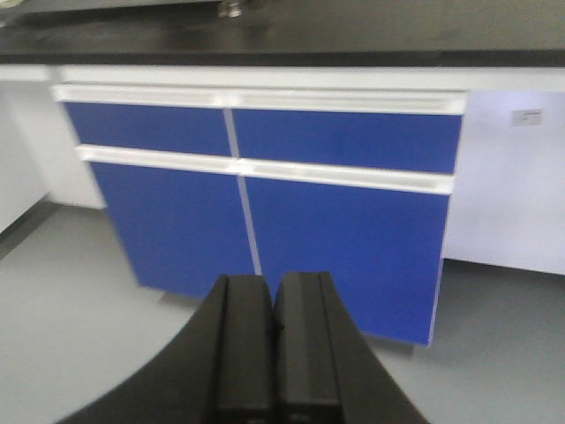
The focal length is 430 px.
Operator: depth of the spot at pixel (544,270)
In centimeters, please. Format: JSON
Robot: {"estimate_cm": 116.6}
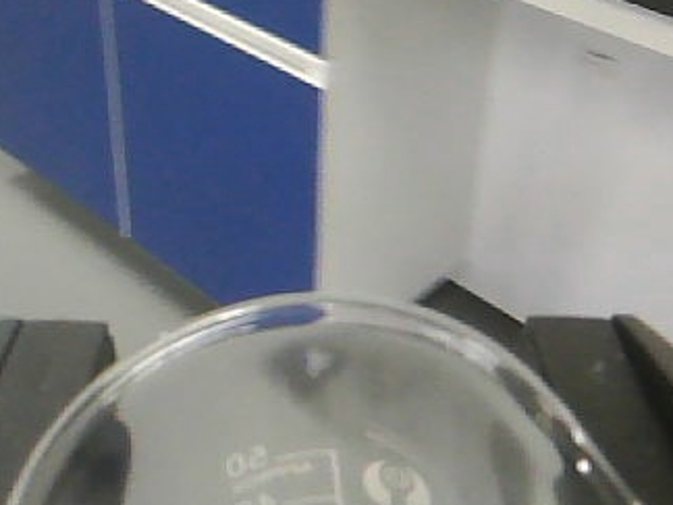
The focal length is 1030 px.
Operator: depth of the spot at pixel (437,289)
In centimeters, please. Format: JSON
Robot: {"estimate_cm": 160.7}
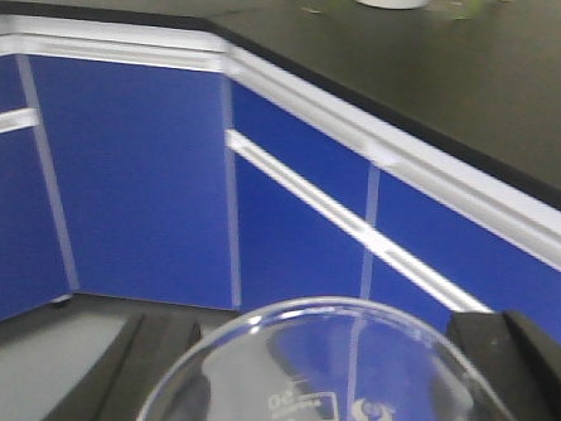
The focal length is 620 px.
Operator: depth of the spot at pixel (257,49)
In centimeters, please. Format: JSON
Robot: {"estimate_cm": 95.6}
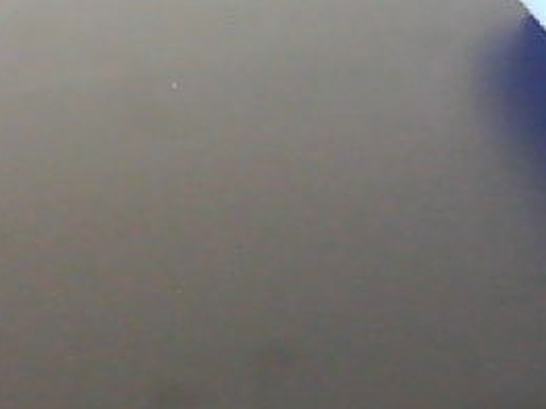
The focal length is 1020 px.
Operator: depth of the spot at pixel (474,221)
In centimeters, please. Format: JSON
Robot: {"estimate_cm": 36.1}
